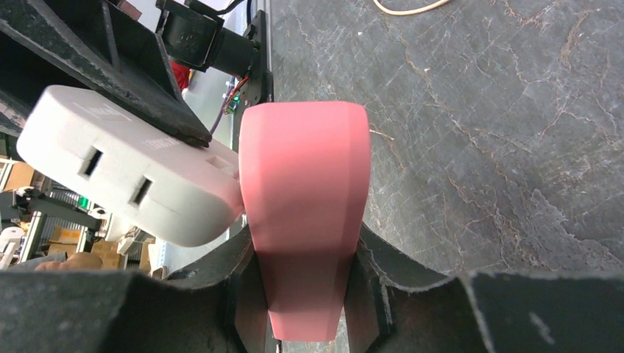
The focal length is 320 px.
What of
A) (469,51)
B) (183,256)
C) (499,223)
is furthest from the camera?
(183,256)

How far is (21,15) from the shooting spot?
93 millimetres

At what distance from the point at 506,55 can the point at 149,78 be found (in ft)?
0.648

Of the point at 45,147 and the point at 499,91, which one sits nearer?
the point at 45,147

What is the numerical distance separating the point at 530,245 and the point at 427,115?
0.107 metres

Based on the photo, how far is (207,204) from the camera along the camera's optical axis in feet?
0.305

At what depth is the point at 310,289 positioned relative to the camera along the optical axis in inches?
3.98

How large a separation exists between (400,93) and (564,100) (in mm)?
111

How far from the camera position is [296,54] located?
41.3 cm

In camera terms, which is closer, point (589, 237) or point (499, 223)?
point (589, 237)

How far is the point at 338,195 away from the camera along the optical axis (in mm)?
73

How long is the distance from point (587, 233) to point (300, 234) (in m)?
0.141

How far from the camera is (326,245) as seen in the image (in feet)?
0.276

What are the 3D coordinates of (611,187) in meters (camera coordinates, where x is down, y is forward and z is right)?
(0.004, 0.139, 0.133)

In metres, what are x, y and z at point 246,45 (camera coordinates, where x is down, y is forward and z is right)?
(-0.201, 0.483, -0.097)

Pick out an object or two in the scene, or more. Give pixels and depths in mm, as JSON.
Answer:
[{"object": "pink socket", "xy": [305, 169], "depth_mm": 71}, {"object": "white plug", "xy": [125, 176], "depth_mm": 89}]

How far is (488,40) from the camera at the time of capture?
201 mm

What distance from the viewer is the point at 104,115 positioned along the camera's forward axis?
0.094 metres
